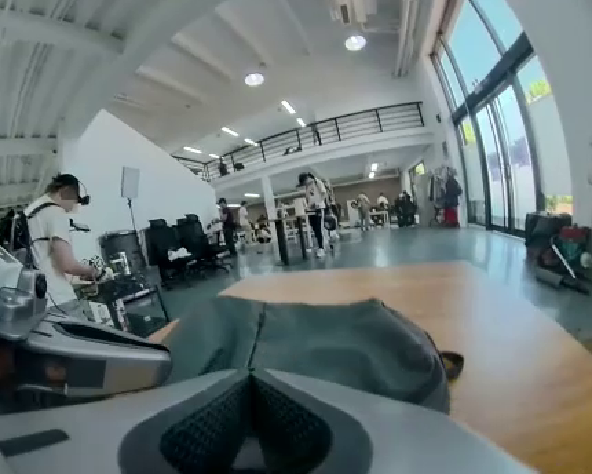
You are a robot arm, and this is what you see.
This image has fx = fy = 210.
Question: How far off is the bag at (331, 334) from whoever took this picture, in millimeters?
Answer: 324 mm

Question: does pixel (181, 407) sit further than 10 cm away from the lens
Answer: no

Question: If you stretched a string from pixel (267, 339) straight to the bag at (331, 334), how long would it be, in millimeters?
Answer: 107 mm

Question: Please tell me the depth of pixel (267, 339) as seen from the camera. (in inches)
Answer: 12.6 in

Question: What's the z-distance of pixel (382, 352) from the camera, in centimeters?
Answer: 23.5 cm

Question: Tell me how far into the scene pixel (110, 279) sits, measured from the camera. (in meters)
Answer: 1.007 m

